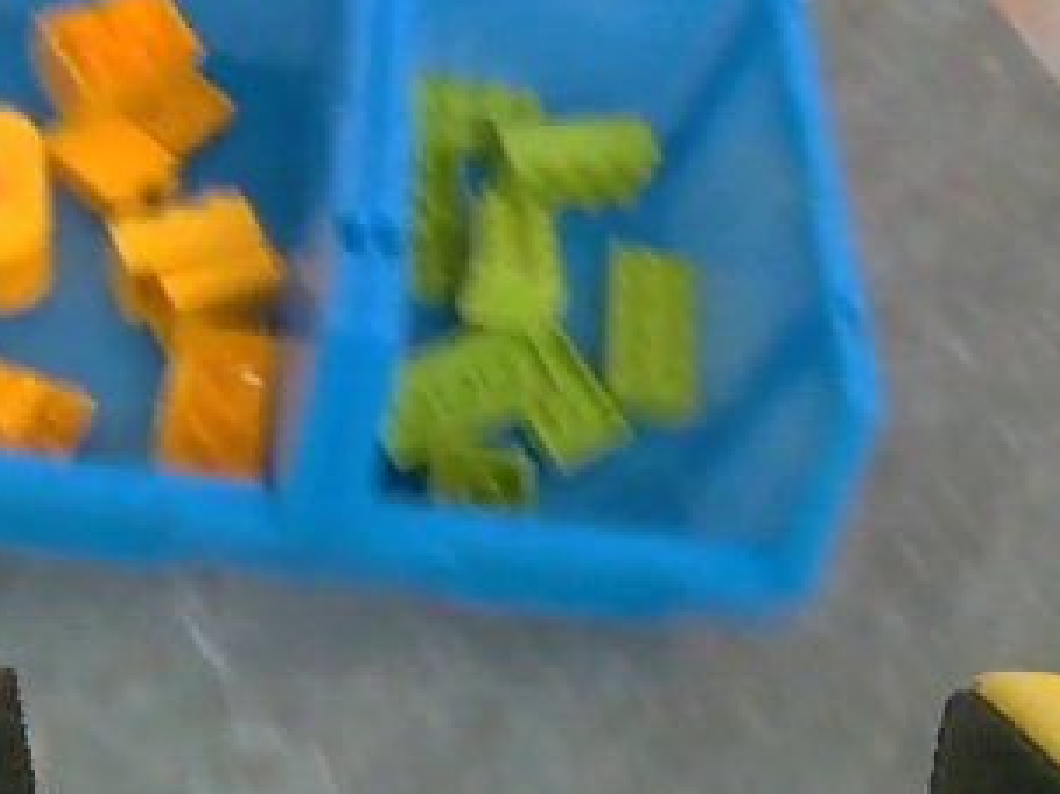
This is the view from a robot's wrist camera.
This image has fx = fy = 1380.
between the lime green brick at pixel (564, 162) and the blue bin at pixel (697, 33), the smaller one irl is the lime green brick.
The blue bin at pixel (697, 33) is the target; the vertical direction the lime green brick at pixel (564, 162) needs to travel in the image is up.
